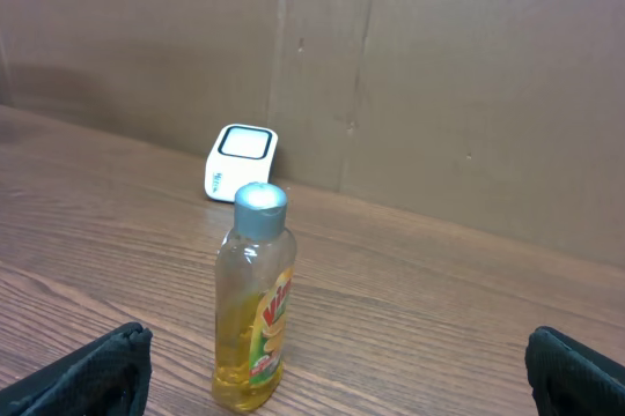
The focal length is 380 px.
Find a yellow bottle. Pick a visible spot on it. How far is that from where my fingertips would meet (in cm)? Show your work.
Where the fingertips would meet: pixel (346, 344), depth ≈ 9.5 cm
Yellow bottle: pixel (254, 267), depth ≈ 22.2 cm
Forward = object depth - fingertip depth = 22.2 - 9.5 = 12.7 cm
Right of the fingertips ≈ -5.5 cm
Down from the fingertips ≈ 0.1 cm
Total distance = √(forward² + right² + down²) = √(12.7² + (-5.5)² + 0.1²) = 13.8 cm
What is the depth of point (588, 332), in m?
0.422
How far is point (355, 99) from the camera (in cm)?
59.6
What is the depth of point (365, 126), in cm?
60.8
